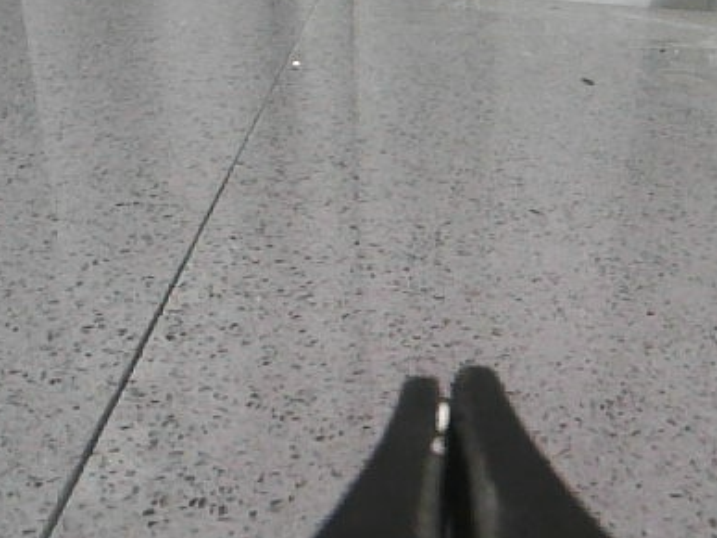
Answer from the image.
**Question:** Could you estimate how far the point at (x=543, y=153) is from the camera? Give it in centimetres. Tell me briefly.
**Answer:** From where the picture was taken, the point at (x=543, y=153) is about 40.8 cm away.

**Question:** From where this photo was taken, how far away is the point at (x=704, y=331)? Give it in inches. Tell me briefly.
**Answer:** The point at (x=704, y=331) has a depth from the camera of 11.4 in.

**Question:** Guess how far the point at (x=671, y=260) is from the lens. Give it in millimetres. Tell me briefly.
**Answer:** The point at (x=671, y=260) sits 327 mm from the camera.

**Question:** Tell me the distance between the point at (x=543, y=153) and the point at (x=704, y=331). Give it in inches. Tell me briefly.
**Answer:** The real-world distance between the point at (x=543, y=153) and the point at (x=704, y=331) is approximately 5.6 in.

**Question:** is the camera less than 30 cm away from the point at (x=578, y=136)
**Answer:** no

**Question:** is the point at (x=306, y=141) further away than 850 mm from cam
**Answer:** no

